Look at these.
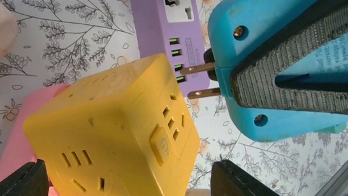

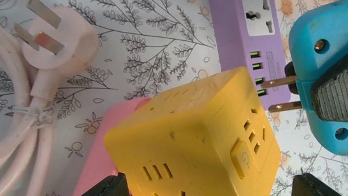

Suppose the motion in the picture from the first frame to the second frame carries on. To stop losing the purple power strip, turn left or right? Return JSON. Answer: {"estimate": "right"}
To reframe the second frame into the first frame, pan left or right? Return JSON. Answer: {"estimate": "right"}
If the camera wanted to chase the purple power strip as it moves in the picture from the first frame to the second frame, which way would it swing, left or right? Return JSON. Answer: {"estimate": "right"}
